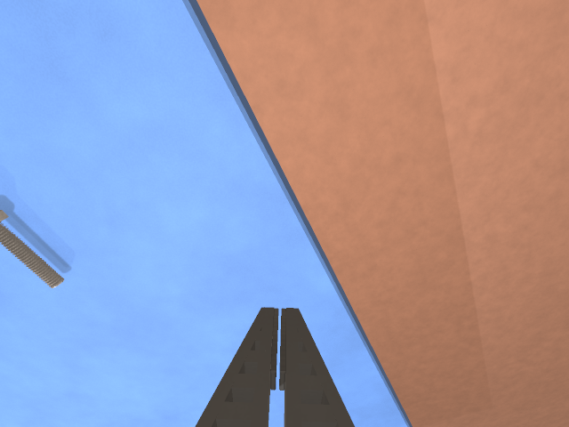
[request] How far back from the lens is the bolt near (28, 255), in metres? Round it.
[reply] 0.15 metres
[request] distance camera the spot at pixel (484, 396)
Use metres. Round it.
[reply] 1.75 metres
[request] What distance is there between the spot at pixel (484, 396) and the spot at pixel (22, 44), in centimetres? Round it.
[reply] 254 centimetres
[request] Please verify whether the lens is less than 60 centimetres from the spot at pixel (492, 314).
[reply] no
